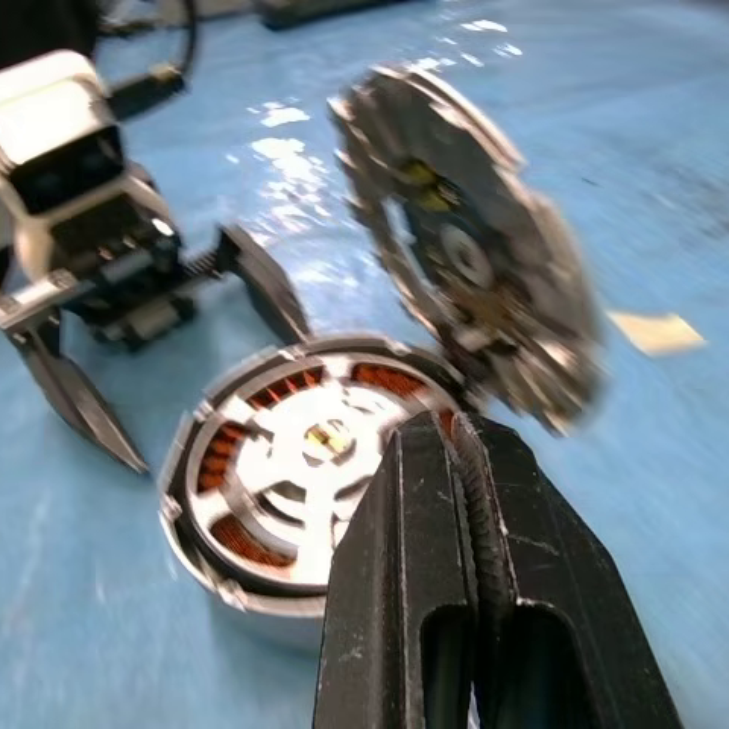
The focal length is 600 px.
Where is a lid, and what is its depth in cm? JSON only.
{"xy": [470, 274], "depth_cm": 15.1}
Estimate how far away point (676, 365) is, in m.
0.232
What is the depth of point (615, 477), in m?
0.197
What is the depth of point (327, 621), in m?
0.064
